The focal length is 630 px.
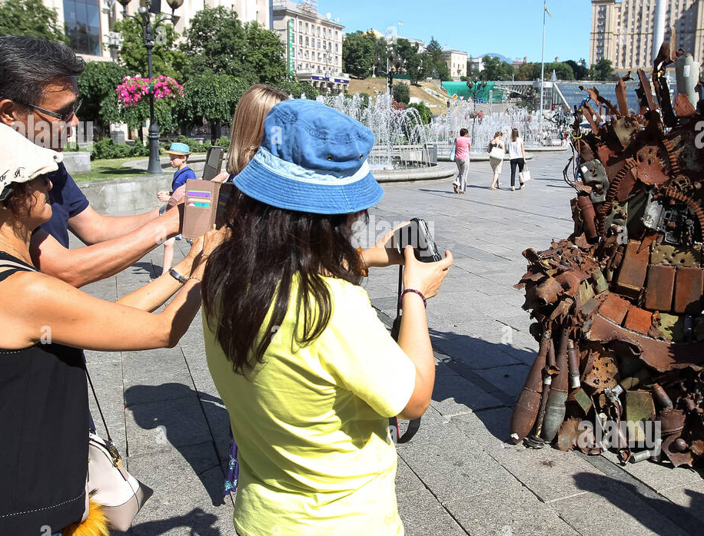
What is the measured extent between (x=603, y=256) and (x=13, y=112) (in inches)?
123

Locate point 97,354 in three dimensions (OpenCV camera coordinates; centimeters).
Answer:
(-212, 72, 537)

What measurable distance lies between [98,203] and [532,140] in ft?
113

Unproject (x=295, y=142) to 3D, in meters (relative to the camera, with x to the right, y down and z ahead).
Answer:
(-0.12, -0.26, 1.32)

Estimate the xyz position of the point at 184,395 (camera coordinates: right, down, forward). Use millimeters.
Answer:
(-1161, 890, 4428)

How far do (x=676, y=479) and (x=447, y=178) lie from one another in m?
16.2

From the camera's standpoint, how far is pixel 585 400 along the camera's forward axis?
3518 mm

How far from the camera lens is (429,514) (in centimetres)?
301

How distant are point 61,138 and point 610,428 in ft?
10.3

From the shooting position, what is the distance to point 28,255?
1.72 metres

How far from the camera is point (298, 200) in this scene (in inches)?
51.2

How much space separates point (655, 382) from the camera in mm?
3478

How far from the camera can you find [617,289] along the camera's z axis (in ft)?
12.3

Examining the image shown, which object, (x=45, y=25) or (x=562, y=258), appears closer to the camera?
(x=562, y=258)

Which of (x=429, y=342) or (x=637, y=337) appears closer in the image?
(x=429, y=342)

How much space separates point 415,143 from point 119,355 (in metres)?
23.0

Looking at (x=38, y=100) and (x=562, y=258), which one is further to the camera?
(x=562, y=258)

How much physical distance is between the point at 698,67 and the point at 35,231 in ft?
11.9

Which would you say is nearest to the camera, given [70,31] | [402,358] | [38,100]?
[402,358]

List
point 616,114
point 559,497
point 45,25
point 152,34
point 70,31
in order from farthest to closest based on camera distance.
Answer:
1. point 70,31
2. point 45,25
3. point 152,34
4. point 616,114
5. point 559,497

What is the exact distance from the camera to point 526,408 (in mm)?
3549

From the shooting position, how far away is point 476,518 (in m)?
2.97

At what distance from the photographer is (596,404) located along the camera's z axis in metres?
3.58
